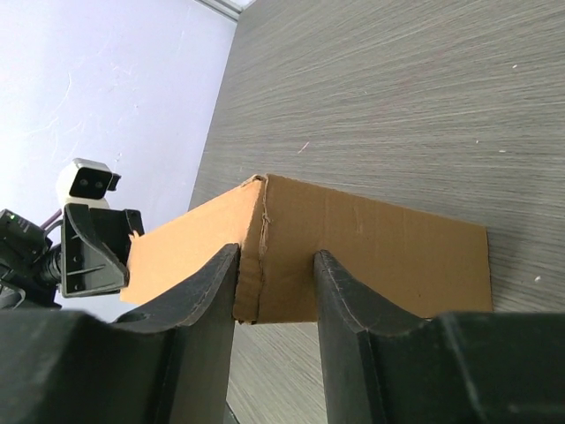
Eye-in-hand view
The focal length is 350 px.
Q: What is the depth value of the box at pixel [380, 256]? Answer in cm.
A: 17.5cm, roughly.
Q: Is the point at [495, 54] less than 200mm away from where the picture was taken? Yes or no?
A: no
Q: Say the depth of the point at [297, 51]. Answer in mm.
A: 535mm, roughly.
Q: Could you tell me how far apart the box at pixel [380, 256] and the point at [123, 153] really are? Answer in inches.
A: The distance is about 30.3in.
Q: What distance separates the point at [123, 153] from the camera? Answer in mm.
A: Around 799mm.
